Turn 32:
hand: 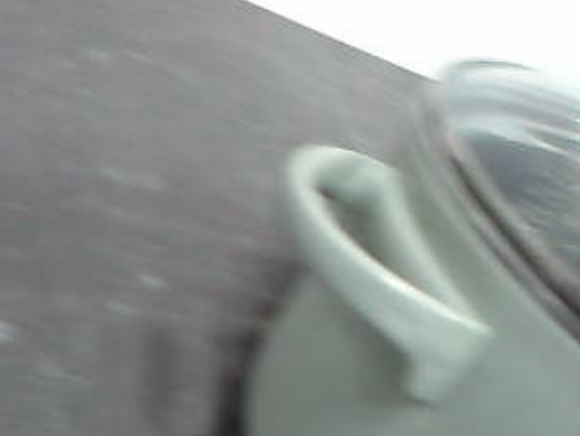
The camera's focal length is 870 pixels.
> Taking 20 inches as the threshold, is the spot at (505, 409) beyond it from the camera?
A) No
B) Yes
A
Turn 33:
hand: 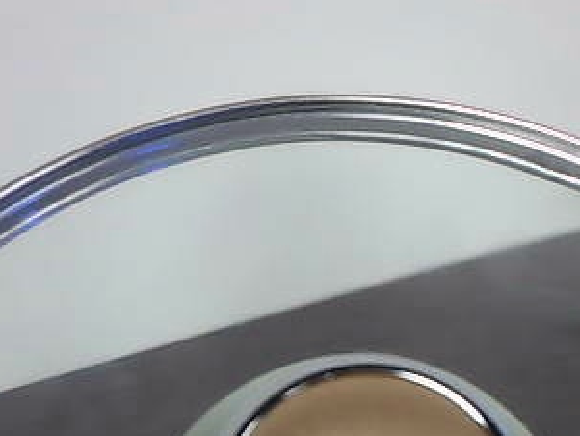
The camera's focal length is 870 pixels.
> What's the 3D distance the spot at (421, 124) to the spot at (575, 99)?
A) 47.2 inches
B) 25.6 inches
B
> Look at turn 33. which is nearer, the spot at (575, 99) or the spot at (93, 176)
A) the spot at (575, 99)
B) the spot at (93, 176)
B
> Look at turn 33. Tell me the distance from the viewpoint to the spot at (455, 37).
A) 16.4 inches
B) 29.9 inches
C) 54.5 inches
B
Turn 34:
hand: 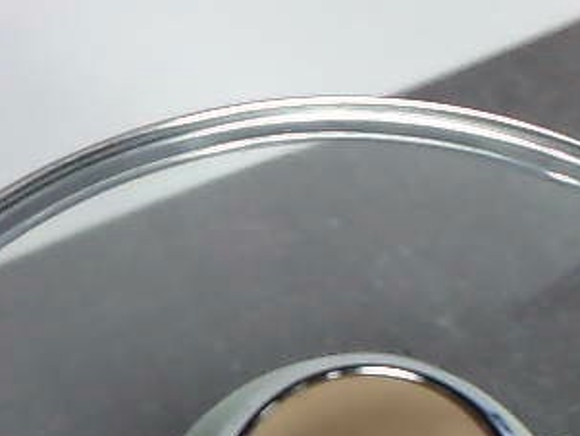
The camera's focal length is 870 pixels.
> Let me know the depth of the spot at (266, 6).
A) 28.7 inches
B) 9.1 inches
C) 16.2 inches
A
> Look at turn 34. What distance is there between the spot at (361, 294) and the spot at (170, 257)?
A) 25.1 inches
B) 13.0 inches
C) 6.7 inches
C
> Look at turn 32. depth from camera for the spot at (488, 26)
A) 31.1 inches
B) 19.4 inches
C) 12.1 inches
A
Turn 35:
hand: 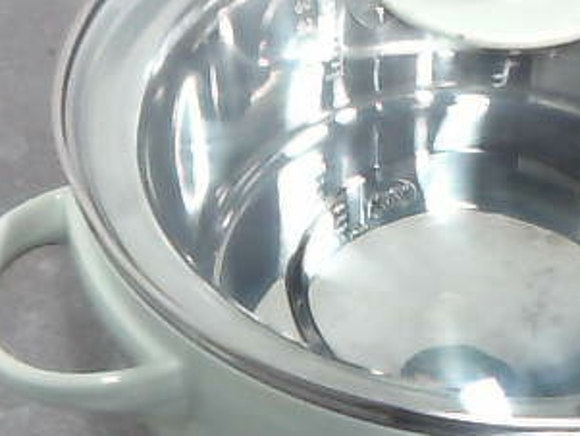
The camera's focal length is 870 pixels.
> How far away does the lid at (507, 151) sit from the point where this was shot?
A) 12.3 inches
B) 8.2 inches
A
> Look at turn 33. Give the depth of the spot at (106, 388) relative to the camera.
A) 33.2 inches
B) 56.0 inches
A
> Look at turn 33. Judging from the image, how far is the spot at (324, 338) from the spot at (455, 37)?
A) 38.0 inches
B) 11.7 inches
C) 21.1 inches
B
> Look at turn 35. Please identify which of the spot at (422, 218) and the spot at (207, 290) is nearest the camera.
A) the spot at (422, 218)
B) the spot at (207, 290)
B
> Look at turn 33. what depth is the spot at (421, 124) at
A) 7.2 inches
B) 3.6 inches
A
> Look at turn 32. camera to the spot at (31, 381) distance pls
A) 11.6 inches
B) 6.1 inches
A
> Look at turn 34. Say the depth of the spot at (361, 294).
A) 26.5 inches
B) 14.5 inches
A
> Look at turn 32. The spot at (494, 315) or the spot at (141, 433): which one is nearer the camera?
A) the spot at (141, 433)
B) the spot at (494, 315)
B
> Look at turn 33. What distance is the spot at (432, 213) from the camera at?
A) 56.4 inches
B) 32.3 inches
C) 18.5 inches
B
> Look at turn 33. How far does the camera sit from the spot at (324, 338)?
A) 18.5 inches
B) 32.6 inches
B
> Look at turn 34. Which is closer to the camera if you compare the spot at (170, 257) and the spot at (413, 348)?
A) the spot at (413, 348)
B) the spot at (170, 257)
A
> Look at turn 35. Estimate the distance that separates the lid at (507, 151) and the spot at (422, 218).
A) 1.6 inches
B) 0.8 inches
A
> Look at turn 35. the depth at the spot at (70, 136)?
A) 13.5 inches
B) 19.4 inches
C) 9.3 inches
C
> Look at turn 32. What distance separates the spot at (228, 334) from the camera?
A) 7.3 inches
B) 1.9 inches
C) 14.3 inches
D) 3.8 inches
C
